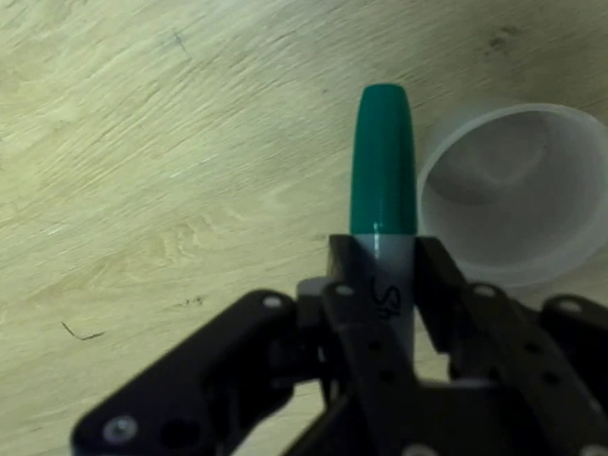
Give me the difference in range between pixel (x=11, y=343) and the green marker seen at (x=383, y=160), the first being farther.
a. 140mm b. 304mm
b. 304mm
Camera-to-pixel (x=394, y=175) range?
a. 169mm b. 119mm c. 239mm
a. 169mm
the depth at pixel (x=25, y=386)?
a. 1422mm b. 846mm c. 299mm d. 503mm
d. 503mm
Estimate the distance between the camera and pixel (x=361, y=321).
a. 172mm b. 70mm c. 109mm d. 44mm
c. 109mm
